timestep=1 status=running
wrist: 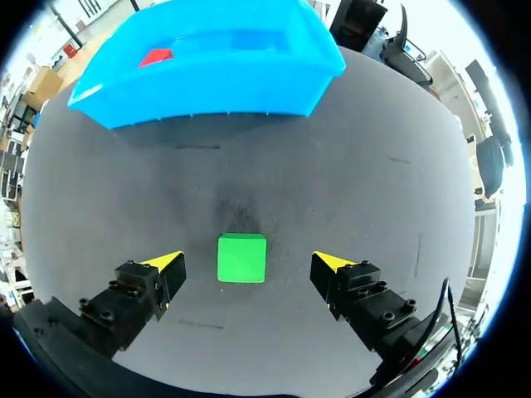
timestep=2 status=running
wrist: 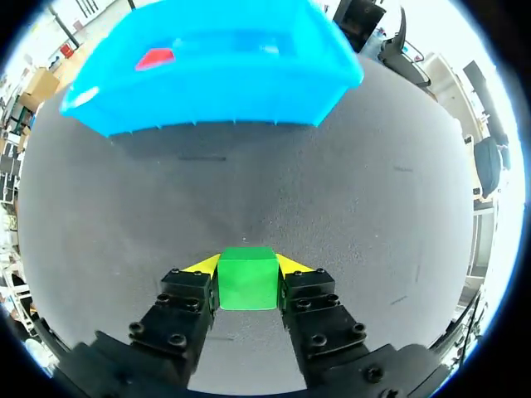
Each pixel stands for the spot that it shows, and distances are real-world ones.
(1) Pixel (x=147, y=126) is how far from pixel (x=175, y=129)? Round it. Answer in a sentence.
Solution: The straight-line distance between pixel (x=175, y=129) and pixel (x=147, y=126) is 0.03 meters.
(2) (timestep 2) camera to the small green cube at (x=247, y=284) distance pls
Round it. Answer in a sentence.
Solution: The camera's distance to the small green cube at (x=247, y=284) comes out to 0.08 meters.
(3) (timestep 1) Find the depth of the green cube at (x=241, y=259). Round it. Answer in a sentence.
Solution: The depth at the green cube at (x=241, y=259) is 0.10 meters.
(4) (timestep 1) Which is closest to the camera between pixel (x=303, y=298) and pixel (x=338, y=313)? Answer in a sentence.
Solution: Checking pixel (x=303, y=298) against pixel (x=338, y=313), the one with less depth is pixel (x=338, y=313).
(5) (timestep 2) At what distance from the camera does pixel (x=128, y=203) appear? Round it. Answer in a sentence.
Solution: Pixel (x=128, y=203) appears at a camera distance of 0.12 meters.
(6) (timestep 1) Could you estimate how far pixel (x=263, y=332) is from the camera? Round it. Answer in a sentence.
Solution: From where the picture was taken, pixel (x=263, y=332) is about 0.12 meters away.
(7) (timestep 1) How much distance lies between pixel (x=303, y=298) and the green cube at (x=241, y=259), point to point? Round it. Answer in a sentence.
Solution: Taking depth into account, pixel (x=303, y=298) and the green cube at (x=241, y=259) are 0.07 meters apart.
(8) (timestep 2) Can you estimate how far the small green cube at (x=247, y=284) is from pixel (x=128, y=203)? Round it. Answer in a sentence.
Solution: The segment joining pixel (x=128, y=203) and the small green cube at (x=247, y=284) has a length of 0.12 meters.
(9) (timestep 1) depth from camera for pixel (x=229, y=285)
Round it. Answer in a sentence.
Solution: Relative to the camera, pixel (x=229, y=285) sits at a depth of 0.12 meters.
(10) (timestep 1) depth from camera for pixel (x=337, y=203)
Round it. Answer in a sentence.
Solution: The range from the camera to pixel (x=337, y=203) is 0.13 meters.
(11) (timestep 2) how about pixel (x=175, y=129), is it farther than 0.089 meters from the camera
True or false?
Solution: True.
